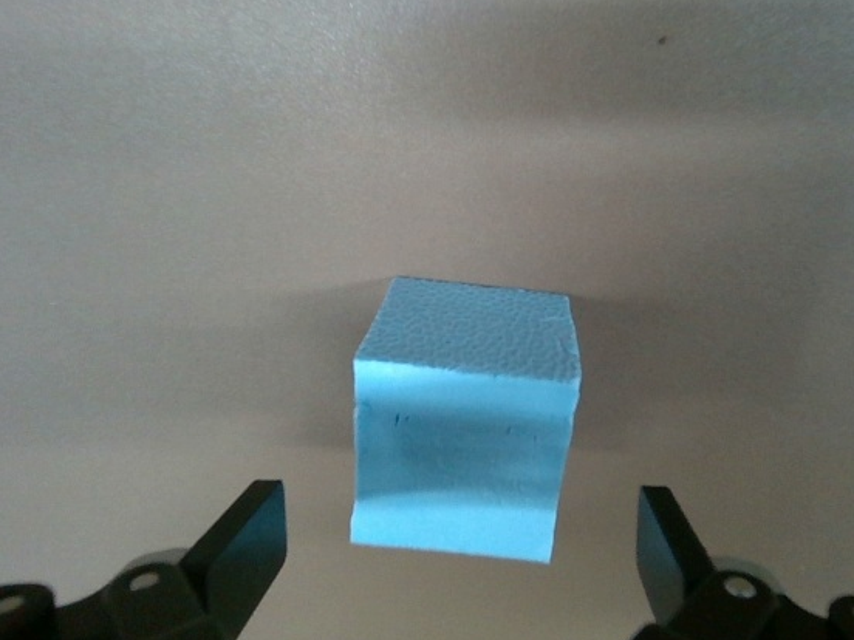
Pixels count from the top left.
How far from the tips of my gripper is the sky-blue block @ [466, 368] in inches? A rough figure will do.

About 2 inches.

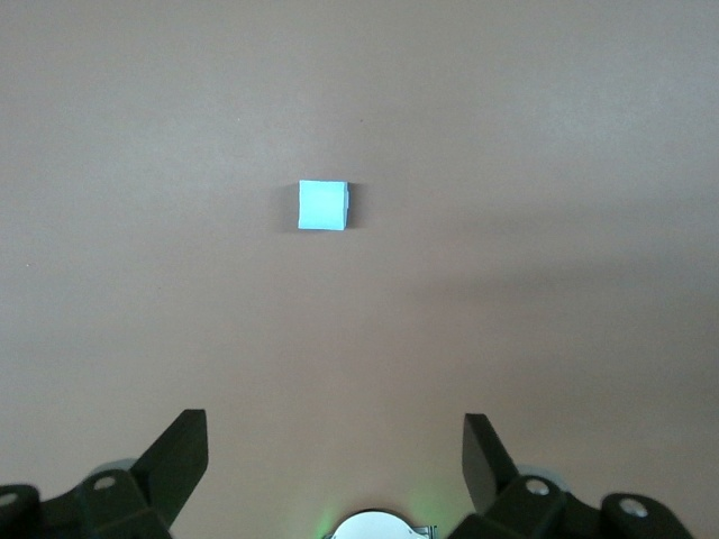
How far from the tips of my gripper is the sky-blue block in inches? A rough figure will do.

About 17 inches.

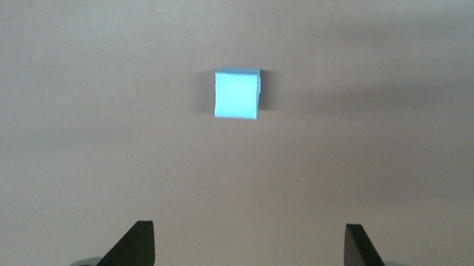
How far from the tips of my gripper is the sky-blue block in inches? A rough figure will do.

About 12 inches.

